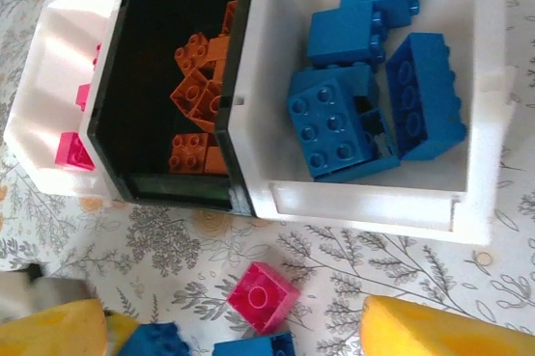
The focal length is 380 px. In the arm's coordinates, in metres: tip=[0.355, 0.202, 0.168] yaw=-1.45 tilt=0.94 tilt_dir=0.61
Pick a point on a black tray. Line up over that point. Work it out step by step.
Black tray: pixel (154, 59)
Spot straight below the gripper: (374, 313)
Error right in the image ≈ -0.137 m
Error up in the image ≈ 0.199 m
Image right, in the arm's axes = (cos(yaw), sin(yaw)) = (cos(-1.45), sin(-1.45)) = (0.121, -0.993)
Image up, in the arm's axes = (-sin(yaw), cos(yaw)) = (0.993, 0.121)
Move = error right * image right + error up * image up = -0.137 * (0.121, -0.993) + 0.199 * (0.993, 0.121) = (0.181, 0.160) m
New position = tip + move = (0.355, 0.202) + (0.181, 0.160) = (0.536, 0.362) m
Length of the move = sqrt(0.181^2 + 0.160^2) = 0.242 m
Already lined up (within 0.02 m)? 0.242 >= 0.02, so no
